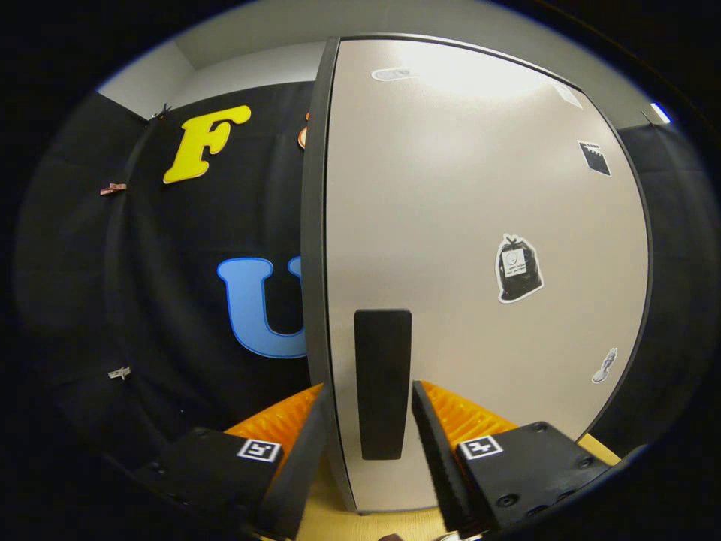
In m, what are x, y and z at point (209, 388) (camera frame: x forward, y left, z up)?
(0.569, 0.472, -0.409)

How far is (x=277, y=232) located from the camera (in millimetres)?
618

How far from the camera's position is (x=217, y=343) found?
0.582 metres

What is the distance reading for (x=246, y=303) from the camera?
588 millimetres

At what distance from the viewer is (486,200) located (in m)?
0.160

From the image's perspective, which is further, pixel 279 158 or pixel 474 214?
pixel 279 158

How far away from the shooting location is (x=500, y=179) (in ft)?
0.521

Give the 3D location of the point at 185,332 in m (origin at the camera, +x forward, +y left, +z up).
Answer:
(0.563, 0.515, -0.199)

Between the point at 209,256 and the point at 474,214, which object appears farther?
the point at 209,256

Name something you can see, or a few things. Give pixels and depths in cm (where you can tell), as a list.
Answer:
- black handle (382, 383)
- cabinet door (486, 225): 16.0 cm

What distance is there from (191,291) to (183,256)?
121mm

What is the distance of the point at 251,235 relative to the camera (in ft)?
1.999

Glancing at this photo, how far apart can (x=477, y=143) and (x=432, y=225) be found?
0.094 m

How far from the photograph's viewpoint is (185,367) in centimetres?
55.7

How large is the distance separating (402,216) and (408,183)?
28 millimetres

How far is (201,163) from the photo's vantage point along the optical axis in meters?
0.594

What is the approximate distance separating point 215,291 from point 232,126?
0.616 m
